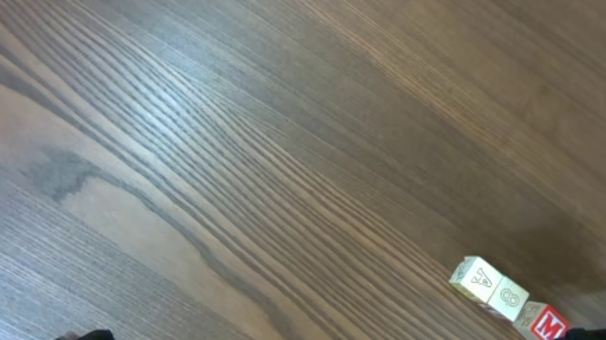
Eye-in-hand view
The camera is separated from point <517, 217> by 42.3 cm.
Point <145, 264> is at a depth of 38.3 cm.
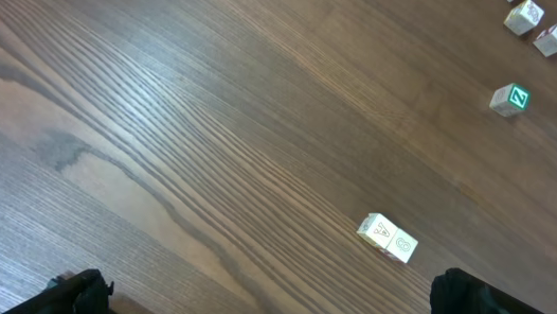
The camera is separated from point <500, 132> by 48.4 cm.
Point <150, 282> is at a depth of 36.5 cm.
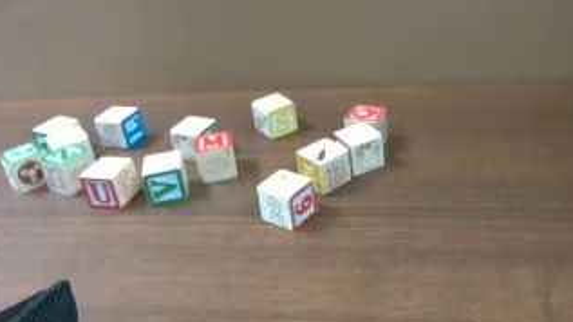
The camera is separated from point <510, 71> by 59.3 cm.
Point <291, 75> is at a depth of 64.9 cm.
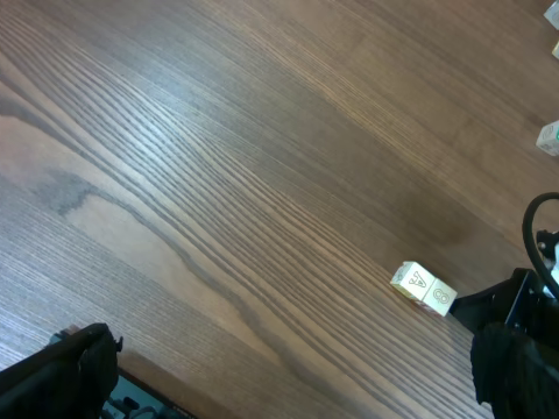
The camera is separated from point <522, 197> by 45.0 cm.
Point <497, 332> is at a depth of 8.6 cm.
